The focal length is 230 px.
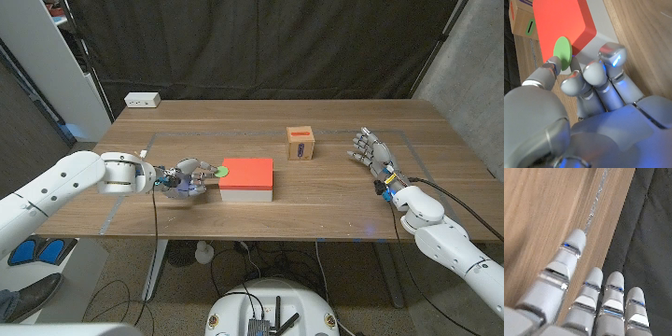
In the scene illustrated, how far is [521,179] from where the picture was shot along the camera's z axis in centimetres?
18.0

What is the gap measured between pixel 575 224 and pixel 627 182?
0.302 meters

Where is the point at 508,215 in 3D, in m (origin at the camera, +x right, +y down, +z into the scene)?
(-0.051, -0.021, 0.178)

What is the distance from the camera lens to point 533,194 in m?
0.199

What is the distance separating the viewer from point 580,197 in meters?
0.297

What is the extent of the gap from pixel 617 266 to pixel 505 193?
46.8cm

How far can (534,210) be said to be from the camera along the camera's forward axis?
0.678 feet

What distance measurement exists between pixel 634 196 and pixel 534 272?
1.538 feet

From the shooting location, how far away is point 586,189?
1.010 feet

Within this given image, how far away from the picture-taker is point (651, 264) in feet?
1.985

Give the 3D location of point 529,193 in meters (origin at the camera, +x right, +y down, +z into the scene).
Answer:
(-0.040, -0.039, 0.193)

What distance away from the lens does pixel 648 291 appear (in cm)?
59.3

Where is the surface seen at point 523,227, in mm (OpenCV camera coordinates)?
(-47, -16, 199)

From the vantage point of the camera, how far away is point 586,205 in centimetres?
32.3

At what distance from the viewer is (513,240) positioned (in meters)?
0.192

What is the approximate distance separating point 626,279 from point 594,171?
1.122 feet
